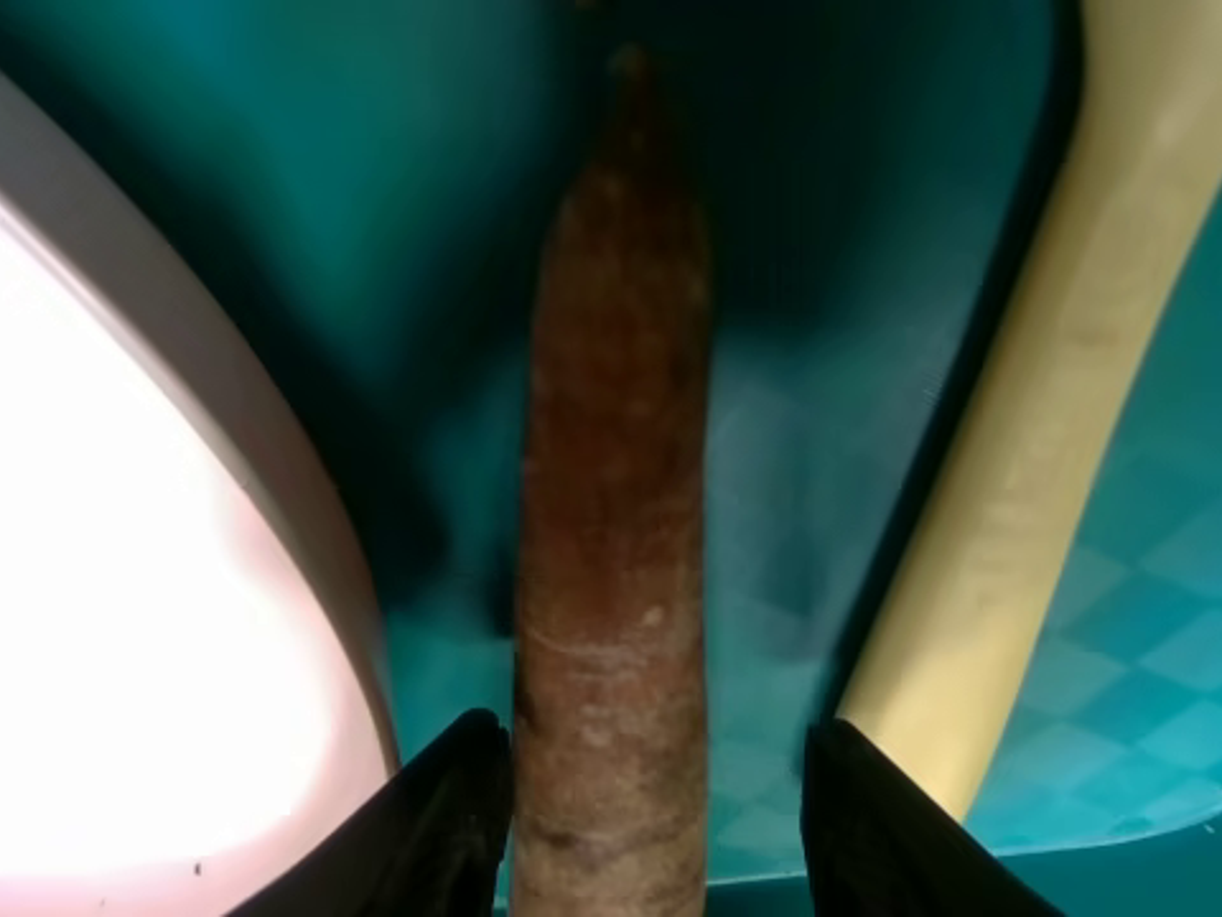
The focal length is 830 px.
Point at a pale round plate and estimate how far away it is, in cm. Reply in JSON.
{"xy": [72, 510], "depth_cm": 9.1}
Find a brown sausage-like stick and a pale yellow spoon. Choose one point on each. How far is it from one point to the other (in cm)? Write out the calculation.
Brown sausage-like stick: at (604, 510), depth ≈ 7.1 cm
Pale yellow spoon: at (1039, 436), depth ≈ 7.8 cm
Difference in the image plane ≈ 4.1 cm
Depth difference = 7.8 − 7.1 = 0.7 cm
Distance = √(difference in the image plane² + depth difference²) = √(4.1² + 0.7²) = 4.2 cm
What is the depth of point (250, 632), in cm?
10.0
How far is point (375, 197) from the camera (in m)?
0.072
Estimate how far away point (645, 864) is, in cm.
9.0
